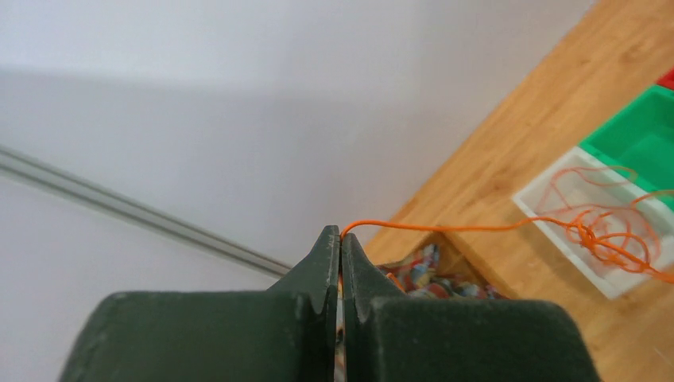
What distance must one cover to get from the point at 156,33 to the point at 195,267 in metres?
0.411

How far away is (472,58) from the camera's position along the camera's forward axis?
67.0 centimetres

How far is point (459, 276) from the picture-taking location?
590 millimetres

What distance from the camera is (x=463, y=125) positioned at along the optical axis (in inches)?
29.60

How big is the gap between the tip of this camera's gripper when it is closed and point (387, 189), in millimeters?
642

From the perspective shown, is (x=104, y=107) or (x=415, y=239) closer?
(x=104, y=107)

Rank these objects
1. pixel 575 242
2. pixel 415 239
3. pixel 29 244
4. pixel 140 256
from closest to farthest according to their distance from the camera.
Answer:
pixel 575 242 < pixel 29 244 < pixel 140 256 < pixel 415 239

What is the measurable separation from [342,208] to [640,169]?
52.4cm

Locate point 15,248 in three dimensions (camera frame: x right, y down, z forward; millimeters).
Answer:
(-486, 80, 504)

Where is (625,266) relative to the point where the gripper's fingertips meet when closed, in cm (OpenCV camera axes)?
(36.3, 7.3, 28.5)

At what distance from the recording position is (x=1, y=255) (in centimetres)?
49.3

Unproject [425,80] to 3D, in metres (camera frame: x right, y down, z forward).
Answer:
(0.161, -0.221, 0.666)

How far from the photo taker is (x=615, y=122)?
1.587ft

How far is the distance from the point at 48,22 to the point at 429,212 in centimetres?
70.8

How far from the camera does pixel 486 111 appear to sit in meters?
0.748

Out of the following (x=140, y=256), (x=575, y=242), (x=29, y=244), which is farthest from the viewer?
(x=140, y=256)

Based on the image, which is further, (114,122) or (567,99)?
(567,99)

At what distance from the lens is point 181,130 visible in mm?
577

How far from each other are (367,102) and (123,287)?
54.0 cm

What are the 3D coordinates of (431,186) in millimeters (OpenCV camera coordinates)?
(203, -18, 784)

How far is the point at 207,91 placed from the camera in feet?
1.828

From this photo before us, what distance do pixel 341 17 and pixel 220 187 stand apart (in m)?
0.373

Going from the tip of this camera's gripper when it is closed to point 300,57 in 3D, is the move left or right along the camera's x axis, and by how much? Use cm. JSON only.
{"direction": "left", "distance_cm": 7.1}

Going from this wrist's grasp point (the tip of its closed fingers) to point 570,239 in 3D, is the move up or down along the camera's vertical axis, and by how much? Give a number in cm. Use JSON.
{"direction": "down", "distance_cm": 4.6}

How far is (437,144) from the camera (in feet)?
2.486

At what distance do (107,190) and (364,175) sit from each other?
1.585ft
